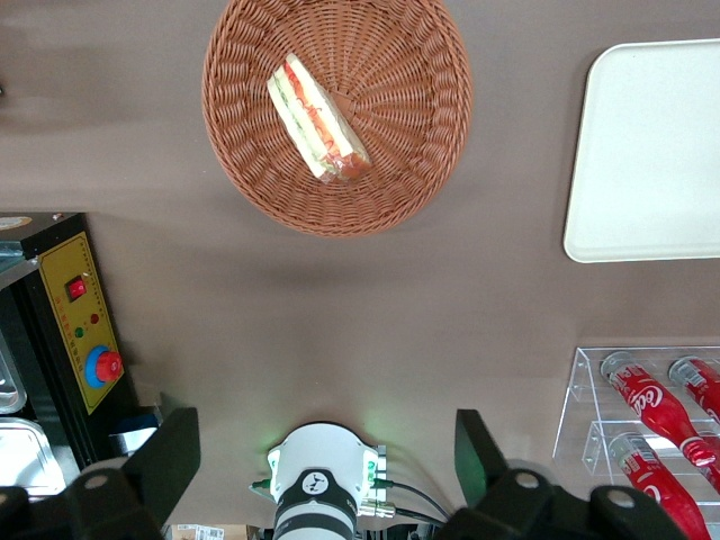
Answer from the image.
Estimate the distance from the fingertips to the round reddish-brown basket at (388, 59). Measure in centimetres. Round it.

44 centimetres

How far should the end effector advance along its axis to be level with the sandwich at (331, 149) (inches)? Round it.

11 inches

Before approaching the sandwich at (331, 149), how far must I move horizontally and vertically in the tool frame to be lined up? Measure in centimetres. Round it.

left by 2 centimetres, up by 13 centimetres

